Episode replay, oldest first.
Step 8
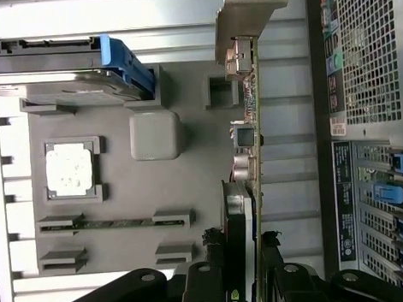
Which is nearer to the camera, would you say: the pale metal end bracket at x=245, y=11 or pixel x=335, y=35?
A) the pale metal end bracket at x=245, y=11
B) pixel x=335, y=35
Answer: A)
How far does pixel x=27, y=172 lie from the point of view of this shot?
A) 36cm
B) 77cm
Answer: A)
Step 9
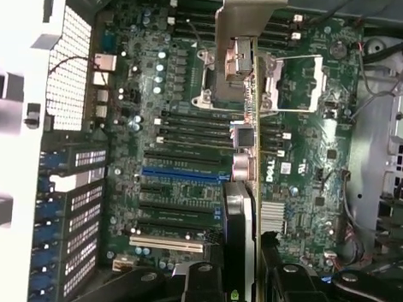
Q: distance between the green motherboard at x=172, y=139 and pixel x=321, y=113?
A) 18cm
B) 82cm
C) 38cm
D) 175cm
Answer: A)
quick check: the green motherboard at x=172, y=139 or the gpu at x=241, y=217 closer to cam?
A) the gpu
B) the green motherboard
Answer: A)
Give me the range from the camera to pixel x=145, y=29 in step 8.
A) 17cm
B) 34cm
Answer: B)
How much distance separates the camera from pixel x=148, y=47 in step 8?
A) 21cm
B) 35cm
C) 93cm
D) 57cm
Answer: B)
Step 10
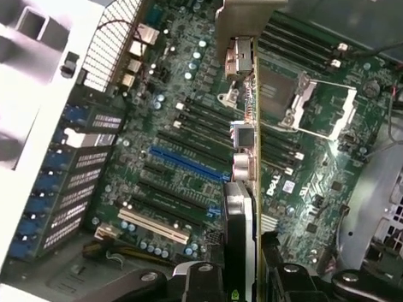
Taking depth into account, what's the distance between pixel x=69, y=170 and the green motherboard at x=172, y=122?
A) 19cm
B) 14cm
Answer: B)
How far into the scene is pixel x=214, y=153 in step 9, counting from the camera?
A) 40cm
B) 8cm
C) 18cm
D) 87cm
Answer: A)
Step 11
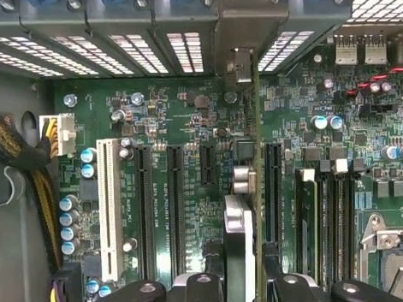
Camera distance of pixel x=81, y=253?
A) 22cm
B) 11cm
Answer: A)
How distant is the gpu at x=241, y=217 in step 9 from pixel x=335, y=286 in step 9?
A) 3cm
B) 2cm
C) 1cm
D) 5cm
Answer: D)
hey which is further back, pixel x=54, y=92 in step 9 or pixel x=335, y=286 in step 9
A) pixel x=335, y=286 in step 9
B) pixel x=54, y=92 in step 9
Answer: B)
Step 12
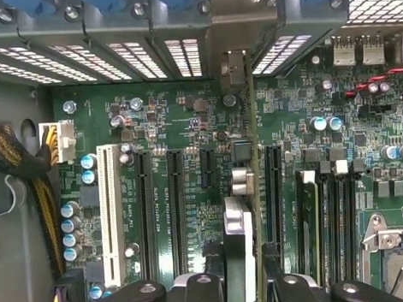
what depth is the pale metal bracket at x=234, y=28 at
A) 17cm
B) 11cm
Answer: B)
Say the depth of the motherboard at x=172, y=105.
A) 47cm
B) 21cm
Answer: B)
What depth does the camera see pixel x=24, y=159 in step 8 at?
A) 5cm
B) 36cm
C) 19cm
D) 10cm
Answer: B)
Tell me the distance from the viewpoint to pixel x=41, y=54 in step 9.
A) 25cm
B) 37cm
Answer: A)
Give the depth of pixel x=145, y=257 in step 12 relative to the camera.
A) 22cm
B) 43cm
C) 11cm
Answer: A)
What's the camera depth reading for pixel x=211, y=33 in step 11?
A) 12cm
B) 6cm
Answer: A)
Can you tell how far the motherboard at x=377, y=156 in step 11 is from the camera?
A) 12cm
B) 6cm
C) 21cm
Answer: C)
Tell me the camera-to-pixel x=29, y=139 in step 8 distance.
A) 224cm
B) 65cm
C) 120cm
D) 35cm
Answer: D)
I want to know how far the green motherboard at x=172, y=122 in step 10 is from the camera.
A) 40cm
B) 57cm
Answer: A)
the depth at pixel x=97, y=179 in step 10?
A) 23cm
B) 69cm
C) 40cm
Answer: C)
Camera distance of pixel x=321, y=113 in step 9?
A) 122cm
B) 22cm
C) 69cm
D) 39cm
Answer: D)
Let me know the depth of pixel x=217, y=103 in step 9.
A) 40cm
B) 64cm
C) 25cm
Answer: A)
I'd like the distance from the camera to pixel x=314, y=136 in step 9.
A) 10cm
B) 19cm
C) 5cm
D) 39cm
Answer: D)
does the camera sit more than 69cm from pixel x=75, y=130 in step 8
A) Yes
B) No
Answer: B)
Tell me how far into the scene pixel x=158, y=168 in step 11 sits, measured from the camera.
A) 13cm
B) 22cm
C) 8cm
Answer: B)
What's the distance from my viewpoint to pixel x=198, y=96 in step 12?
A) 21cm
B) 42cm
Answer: A)
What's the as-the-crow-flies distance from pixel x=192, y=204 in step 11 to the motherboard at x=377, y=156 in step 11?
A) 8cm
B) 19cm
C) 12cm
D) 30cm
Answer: C)
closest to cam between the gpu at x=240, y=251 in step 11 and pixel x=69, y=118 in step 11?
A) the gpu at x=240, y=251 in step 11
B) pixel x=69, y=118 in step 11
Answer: A)
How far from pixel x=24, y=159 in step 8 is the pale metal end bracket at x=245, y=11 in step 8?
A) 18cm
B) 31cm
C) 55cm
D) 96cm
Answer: B)
